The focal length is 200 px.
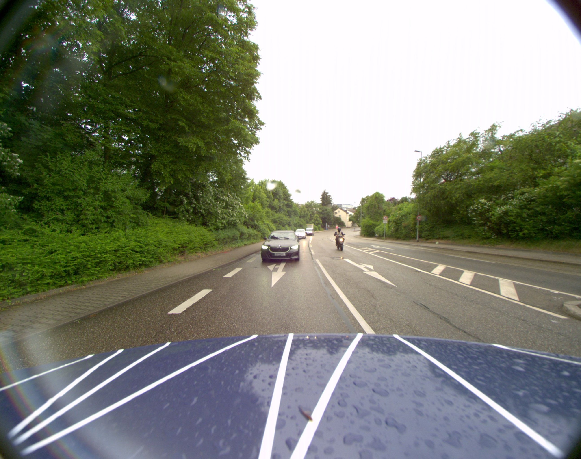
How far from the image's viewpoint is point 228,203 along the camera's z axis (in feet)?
49.3

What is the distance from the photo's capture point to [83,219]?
5.97 metres

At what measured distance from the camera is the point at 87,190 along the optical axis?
21.0 ft

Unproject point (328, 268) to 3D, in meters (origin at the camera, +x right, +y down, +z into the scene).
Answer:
(1.53, 1.54, 8.55)

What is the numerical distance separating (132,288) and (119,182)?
4358mm

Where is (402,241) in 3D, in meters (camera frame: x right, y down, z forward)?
(14.74, 1.22, 27.17)

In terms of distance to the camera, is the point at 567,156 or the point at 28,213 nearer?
the point at 28,213

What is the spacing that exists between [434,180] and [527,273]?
13.2 metres

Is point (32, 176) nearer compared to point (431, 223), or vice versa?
point (32, 176)

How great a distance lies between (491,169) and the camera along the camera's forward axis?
15.2 meters

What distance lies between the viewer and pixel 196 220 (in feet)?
41.1

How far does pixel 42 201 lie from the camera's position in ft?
18.4

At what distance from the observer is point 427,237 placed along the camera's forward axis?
72.4 feet

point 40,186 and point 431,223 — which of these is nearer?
point 40,186

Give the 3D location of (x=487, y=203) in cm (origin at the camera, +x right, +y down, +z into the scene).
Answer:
(1455, -210, 1517)

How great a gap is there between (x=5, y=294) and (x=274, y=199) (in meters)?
45.3

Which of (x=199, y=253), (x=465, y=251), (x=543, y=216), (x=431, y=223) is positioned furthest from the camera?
(x=431, y=223)

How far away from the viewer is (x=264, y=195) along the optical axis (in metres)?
39.1

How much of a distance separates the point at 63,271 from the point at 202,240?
5810 millimetres

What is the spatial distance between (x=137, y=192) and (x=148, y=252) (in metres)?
3.48

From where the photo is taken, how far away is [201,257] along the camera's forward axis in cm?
1029

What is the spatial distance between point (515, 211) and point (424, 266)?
375 inches

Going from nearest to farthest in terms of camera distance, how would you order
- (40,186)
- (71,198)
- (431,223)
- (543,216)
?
(71,198) < (40,186) < (543,216) < (431,223)
